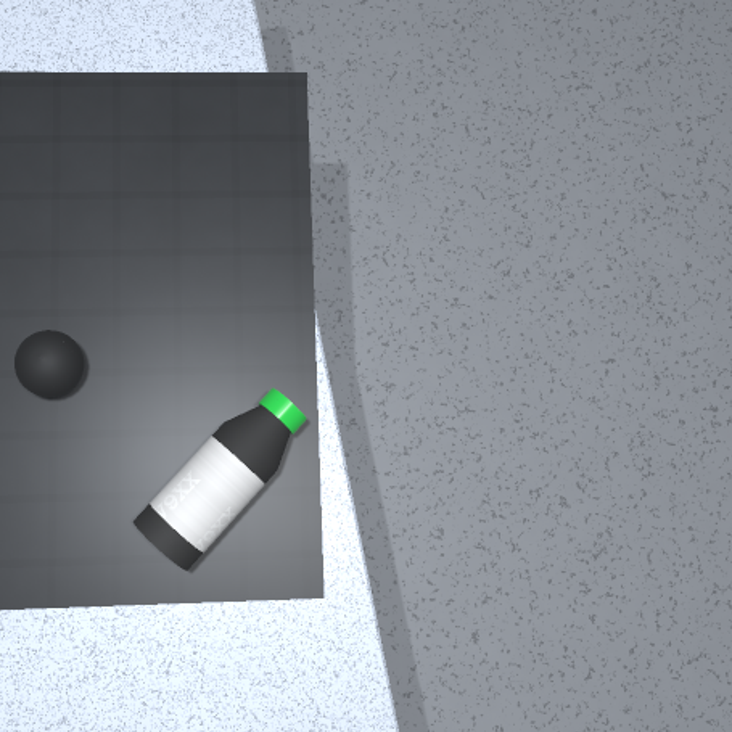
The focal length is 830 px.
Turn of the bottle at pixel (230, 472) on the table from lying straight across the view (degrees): 49 degrees
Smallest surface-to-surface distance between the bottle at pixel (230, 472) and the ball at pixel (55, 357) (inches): 3.4in
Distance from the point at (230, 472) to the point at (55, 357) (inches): 5.1in
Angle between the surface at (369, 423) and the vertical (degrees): 90 degrees
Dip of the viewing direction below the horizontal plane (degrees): 78 degrees
